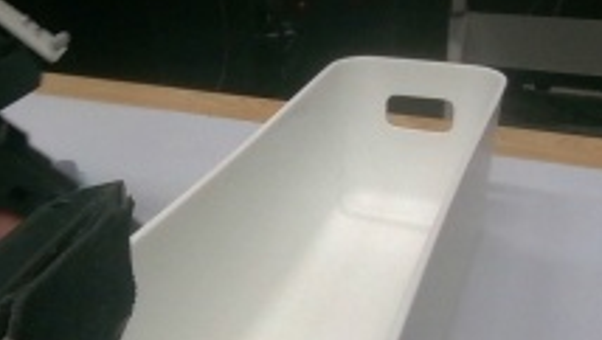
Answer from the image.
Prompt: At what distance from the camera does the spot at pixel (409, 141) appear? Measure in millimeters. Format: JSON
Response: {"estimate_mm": 366}

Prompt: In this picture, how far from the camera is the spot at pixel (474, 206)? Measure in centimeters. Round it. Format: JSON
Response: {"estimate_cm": 29}

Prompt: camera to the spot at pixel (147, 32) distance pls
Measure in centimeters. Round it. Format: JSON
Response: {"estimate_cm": 167}

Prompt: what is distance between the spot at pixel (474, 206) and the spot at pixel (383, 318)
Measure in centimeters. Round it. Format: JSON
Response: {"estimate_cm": 7}

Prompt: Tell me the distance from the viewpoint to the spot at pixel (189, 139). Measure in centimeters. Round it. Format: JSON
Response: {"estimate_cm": 50}

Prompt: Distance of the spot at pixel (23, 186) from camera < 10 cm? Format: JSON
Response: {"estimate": false}

